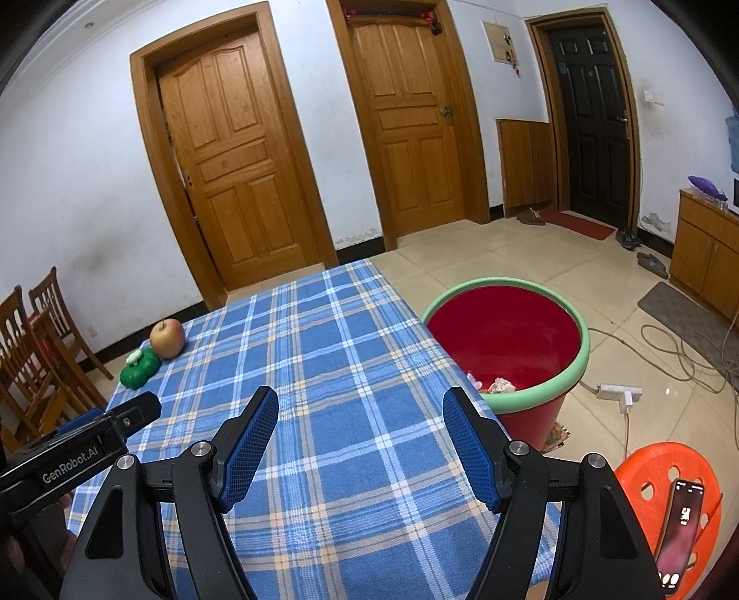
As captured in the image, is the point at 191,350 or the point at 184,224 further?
the point at 184,224

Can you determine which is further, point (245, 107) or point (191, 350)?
point (245, 107)

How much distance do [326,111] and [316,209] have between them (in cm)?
66.3

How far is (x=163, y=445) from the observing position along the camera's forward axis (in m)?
0.257

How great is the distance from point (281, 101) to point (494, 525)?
1960mm

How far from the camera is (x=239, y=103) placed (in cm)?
139.8

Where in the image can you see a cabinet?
[707, 249]

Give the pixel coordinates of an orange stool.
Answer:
[670, 489]

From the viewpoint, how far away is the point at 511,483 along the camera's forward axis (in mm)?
62

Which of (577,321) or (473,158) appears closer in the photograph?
(577,321)

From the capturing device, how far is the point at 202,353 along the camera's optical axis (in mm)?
411

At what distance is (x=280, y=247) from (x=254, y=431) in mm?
2083

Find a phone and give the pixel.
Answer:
(679, 531)

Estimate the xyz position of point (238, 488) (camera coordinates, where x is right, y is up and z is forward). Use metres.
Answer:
(-0.037, -0.052, 0.068)

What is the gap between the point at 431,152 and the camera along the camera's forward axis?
196.7cm

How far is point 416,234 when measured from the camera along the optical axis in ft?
7.260

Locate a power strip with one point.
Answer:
(619, 393)

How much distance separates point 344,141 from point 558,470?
6.240 feet

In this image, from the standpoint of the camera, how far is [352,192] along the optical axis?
1.761 meters

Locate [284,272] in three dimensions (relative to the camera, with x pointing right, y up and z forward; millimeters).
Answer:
(-607, 328, 2113)

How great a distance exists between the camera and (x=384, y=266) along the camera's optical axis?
1.849 m
